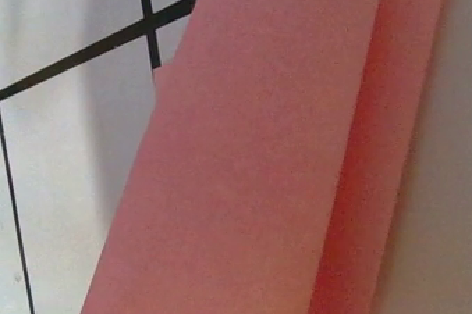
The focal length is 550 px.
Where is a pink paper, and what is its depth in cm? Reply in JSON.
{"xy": [195, 311], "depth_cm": 8.5}
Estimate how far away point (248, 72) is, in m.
0.082
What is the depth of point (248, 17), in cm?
8.2
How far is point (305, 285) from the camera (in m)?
0.084
